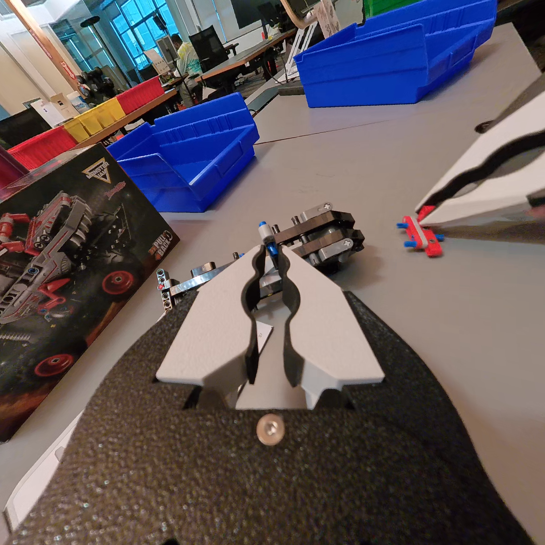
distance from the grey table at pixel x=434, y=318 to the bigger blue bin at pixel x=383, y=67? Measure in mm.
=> roughly 451 mm
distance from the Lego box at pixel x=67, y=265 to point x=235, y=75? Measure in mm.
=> roughly 3517 mm
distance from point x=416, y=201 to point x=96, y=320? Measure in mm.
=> roughly 368 mm
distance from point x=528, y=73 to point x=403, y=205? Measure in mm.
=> roughly 343 mm
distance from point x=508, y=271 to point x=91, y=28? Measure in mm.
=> roughly 8185 mm
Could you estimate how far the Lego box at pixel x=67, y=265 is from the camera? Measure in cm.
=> roughly 23 cm
